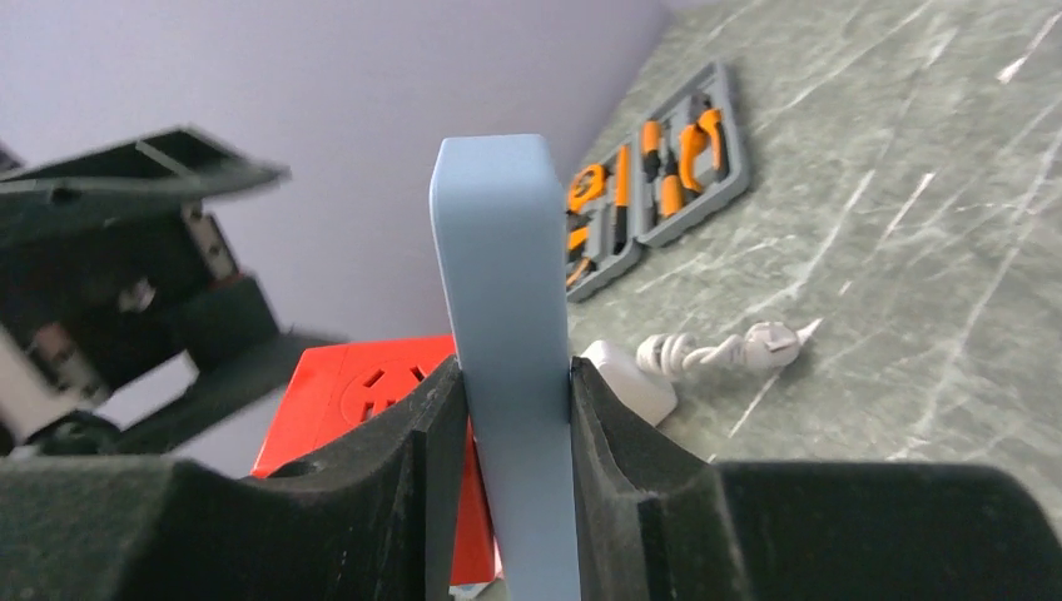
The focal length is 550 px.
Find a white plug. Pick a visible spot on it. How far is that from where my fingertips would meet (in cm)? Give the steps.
Where the fingertips would meet: at (519, 366), depth ≈ 14.9 cm
White plug: at (643, 391), depth ≈ 40.8 cm
Forward = object depth - fingertip depth = 40.8 - 14.9 = 25.9 cm
Right of the fingertips ≈ 8.2 cm
Down from the fingertips ≈ 5.1 cm
Straight-line distance = √(forward² + right² + down²) = √(25.9² + 8.2² + 5.1²) = 27.6 cm
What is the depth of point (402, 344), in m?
0.179
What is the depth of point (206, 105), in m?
0.673
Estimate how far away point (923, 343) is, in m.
0.295
